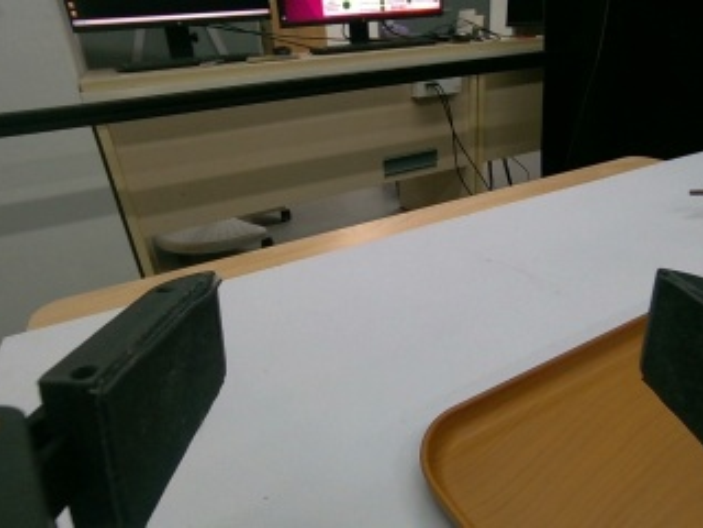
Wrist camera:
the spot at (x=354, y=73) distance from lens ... 1.13m
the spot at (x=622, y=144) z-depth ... 1.34m
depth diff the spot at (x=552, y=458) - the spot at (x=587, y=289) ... -0.13m
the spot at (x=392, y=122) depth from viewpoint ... 1.52m
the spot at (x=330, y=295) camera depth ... 0.36m
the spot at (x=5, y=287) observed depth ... 1.24m
